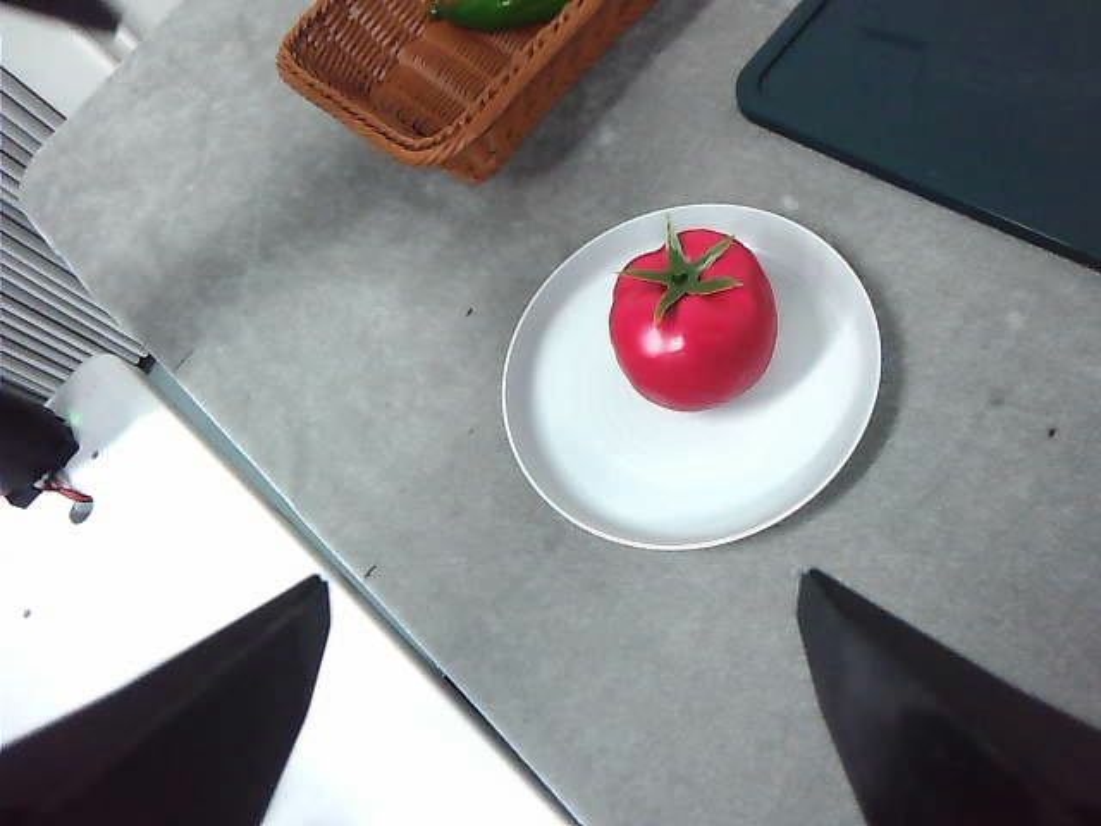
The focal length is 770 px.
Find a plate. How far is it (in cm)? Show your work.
Location: (637, 472)
Edges: (504, 376), (879, 376)
Apparent span = 879 - 504 = 375 px
Real span ~ 18.4 cm
Depth = focal length * real span / apparent span = 770 * 18.4 / 375 = 37.8 cm
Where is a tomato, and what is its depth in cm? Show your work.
Location: (694, 305)
Edges: (611, 307), (776, 332)
Apparent span = sqrt((776 - 611)**2 + (332 - 307)**2) = 167 px
Real span ~ 7.5 cm
Depth = focal length * real span / apparent span = 770 * 7.5 / 167 = 34.6 cm
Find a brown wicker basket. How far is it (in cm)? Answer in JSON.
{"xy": [437, 93], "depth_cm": 52.8}
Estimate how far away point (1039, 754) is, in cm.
7.2
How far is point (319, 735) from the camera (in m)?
0.388
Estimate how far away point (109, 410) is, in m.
0.528
